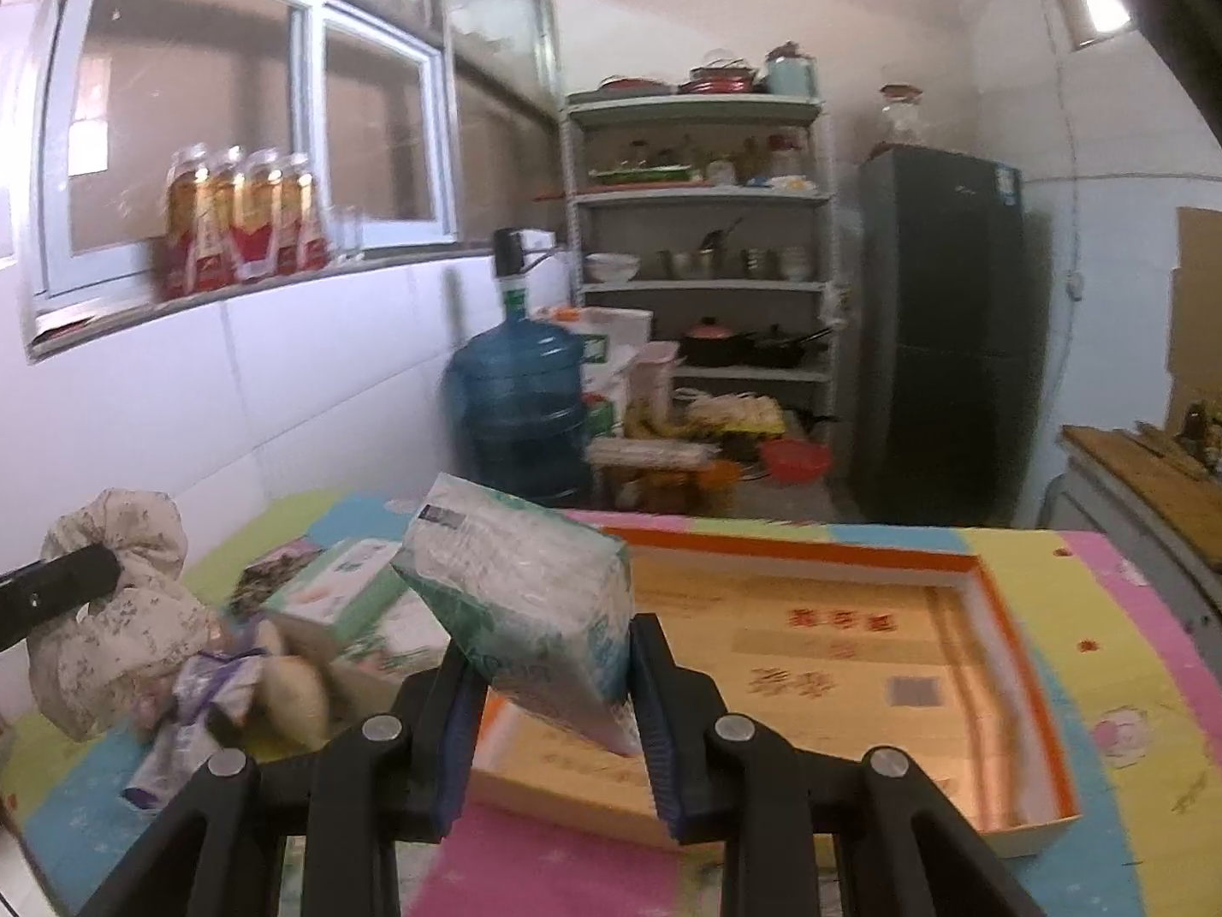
**Any idea how wide the green-and-white tissue pack at [525, 587] is in cm? Digits only.**
5.2

**How far is the shallow orange-rimmed cardboard box at [849, 649] away from the green-and-white tissue pack at [525, 587] in cm? Digits only.**
27.8

**Find the depth of the shallow orange-rimmed cardboard box at [849, 649]. I need it in cm. Digits only.**
28.1

